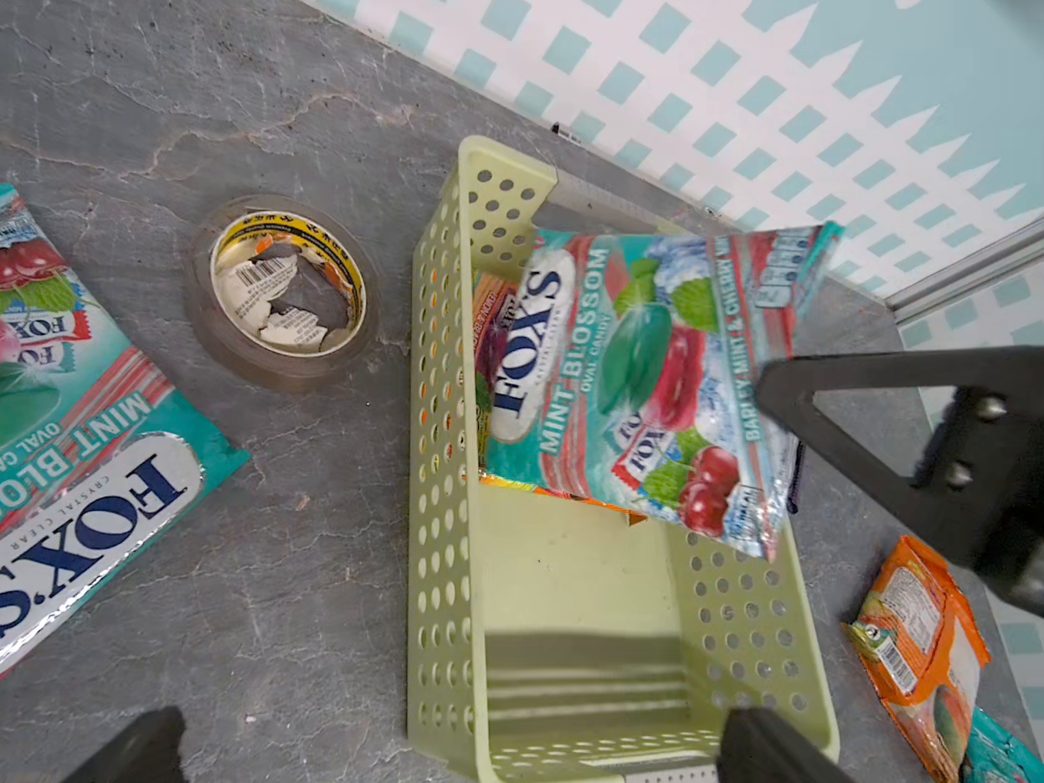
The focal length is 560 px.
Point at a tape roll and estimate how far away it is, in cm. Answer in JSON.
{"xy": [290, 368], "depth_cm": 27.8}
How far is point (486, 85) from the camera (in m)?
0.497
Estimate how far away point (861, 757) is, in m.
0.408
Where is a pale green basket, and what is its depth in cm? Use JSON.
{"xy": [597, 634], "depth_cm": 33.2}
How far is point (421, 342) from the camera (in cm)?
31.9
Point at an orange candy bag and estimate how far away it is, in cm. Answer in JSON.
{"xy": [915, 634], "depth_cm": 45.1}
